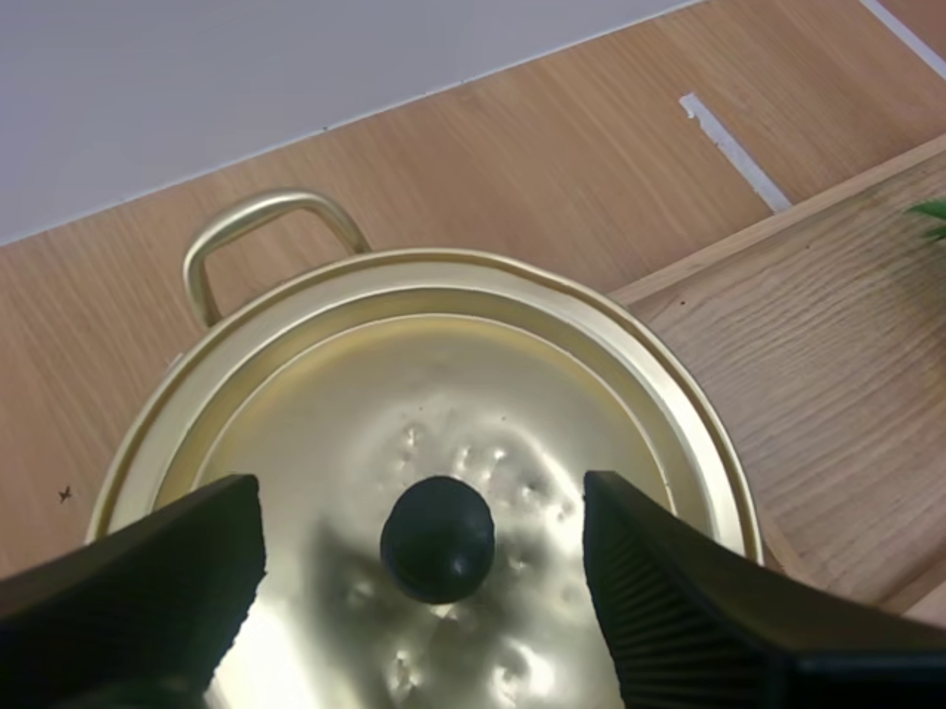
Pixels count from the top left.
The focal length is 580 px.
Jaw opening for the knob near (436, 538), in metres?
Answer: 0.025 metres
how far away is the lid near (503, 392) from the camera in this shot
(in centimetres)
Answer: 16.4 centimetres
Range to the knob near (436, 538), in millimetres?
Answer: 122 millimetres
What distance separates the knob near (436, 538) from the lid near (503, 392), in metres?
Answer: 0.053 metres
